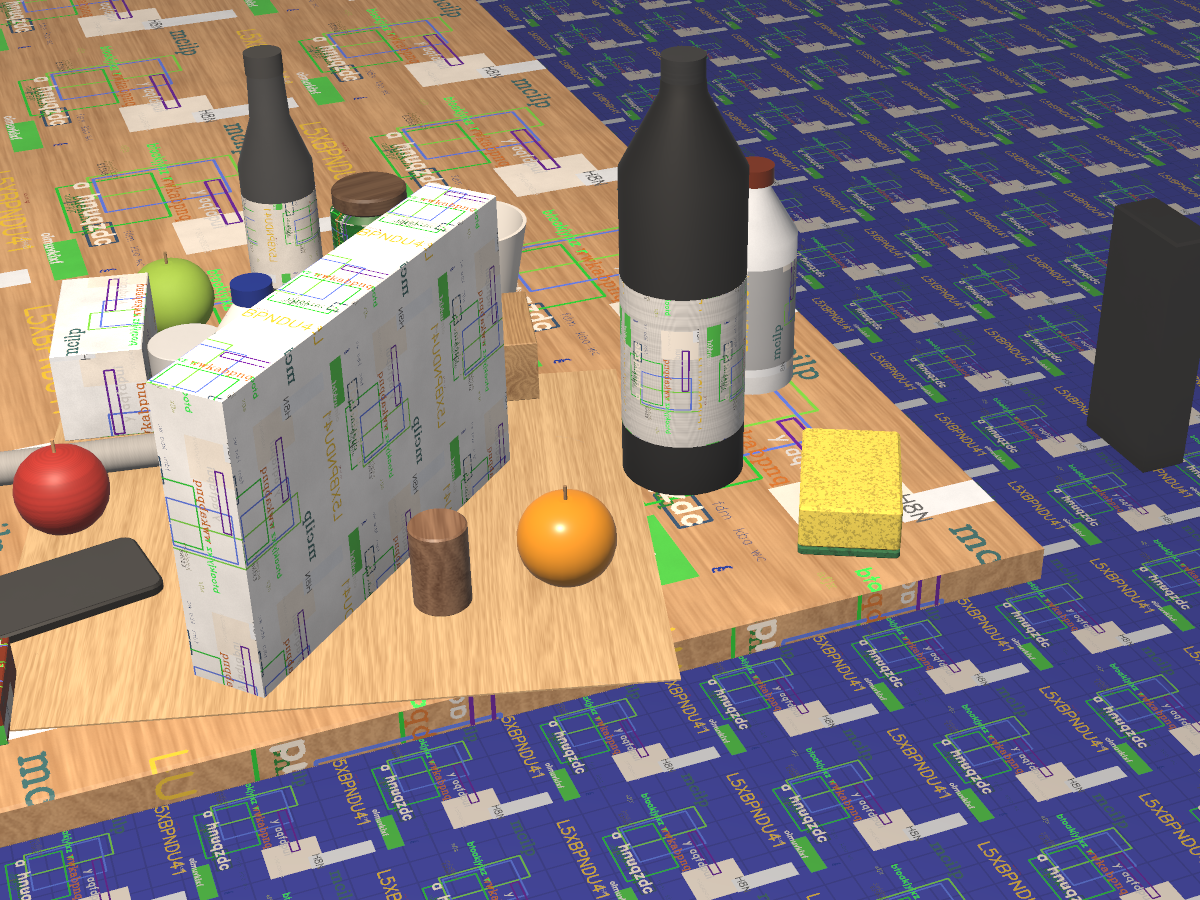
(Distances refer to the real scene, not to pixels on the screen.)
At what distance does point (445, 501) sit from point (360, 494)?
0.380ft

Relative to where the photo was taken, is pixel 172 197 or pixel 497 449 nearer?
pixel 497 449

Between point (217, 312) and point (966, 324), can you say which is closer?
point (217, 312)

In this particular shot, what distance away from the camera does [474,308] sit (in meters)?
1.305

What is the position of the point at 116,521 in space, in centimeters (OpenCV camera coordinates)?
(-34.0, 5.0, 134.9)

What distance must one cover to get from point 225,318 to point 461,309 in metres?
0.196

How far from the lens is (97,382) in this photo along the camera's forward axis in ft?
4.666

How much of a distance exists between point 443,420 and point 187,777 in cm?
30.4

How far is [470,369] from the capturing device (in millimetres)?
1320

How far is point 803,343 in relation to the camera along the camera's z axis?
61.15 inches

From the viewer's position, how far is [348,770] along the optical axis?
2.472m

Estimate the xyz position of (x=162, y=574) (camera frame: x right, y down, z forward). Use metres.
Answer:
(-0.295, 0.084, 1.292)

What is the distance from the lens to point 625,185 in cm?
126.2

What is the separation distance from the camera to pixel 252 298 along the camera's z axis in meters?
1.358

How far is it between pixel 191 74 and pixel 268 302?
3.369 ft

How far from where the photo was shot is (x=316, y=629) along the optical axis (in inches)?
47.76

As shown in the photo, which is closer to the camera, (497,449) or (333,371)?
(333,371)
